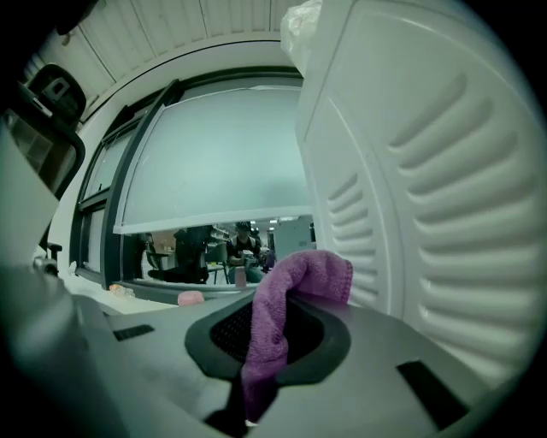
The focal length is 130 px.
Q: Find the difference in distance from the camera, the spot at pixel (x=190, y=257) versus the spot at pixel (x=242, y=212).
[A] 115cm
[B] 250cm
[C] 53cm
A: [C] 53cm
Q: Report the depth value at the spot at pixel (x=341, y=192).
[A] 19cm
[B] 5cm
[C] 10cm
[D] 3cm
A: [C] 10cm
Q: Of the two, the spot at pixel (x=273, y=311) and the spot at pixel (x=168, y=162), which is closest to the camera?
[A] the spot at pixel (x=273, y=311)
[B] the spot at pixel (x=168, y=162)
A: [A] the spot at pixel (x=273, y=311)
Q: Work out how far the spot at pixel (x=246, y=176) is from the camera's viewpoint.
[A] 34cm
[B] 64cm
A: [B] 64cm
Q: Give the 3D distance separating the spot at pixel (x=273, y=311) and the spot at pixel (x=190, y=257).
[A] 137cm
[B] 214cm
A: [A] 137cm
